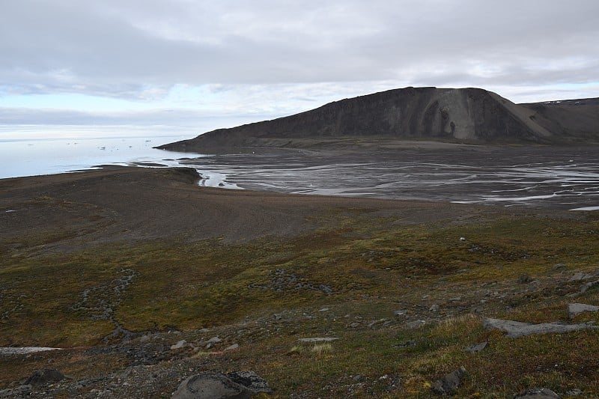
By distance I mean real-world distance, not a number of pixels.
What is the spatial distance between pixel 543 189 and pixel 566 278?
5778cm

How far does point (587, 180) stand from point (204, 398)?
86.6 meters

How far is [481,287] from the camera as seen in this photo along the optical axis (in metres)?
22.5

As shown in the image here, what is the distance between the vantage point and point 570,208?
53594 millimetres

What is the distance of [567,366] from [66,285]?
33.3 meters

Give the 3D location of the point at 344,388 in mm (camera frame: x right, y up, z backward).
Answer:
(1050, -4374, -10031)

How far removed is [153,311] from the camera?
88.0 feet

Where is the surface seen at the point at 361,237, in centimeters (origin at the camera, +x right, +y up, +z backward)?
(613, -379, -4297)

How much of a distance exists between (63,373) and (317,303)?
13.3 meters

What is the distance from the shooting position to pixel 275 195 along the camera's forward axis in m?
70.6

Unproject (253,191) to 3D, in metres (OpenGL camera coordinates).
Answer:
(-8.45, 1.51, -79.38)

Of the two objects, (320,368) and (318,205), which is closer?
(320,368)

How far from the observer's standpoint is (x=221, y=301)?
2761 cm

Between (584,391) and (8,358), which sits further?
(8,358)

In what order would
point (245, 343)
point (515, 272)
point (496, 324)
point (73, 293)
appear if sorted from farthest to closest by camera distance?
1. point (73, 293)
2. point (515, 272)
3. point (245, 343)
4. point (496, 324)

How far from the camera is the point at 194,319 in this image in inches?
985

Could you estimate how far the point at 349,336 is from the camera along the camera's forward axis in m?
16.1

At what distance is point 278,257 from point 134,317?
557 inches

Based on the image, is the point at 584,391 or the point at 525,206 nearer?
the point at 584,391

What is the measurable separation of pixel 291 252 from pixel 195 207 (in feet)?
88.4

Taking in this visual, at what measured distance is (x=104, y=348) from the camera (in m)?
20.3

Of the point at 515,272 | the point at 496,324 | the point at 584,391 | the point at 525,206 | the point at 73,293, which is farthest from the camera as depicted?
the point at 525,206

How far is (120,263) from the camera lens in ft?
125
